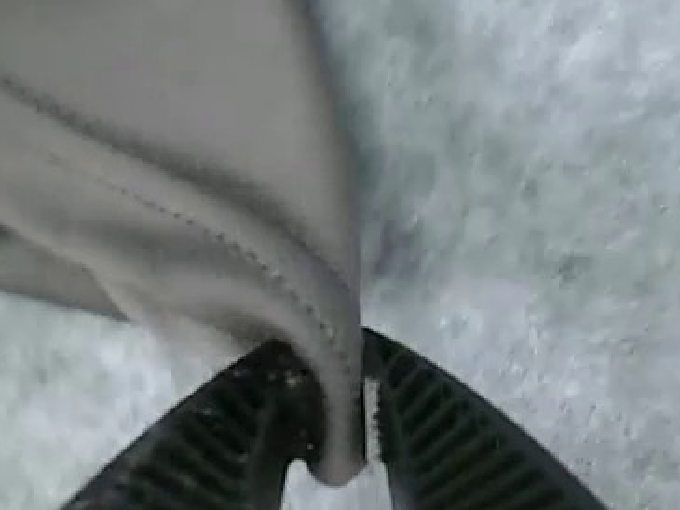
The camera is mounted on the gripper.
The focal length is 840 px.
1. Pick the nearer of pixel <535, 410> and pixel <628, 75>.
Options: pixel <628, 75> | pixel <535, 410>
pixel <628, 75>
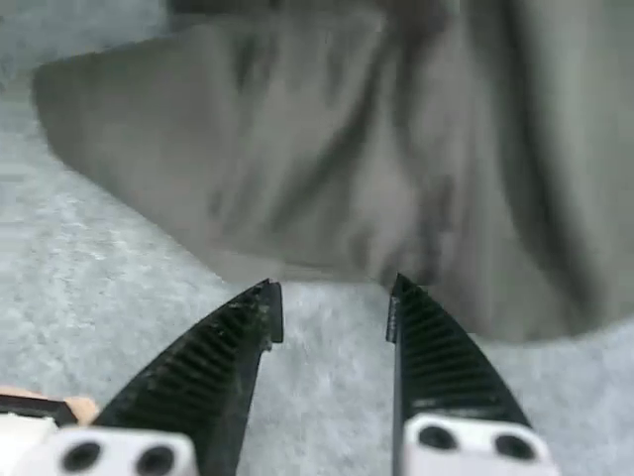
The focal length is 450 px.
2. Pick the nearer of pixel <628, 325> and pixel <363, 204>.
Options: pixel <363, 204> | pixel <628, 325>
pixel <363, 204>
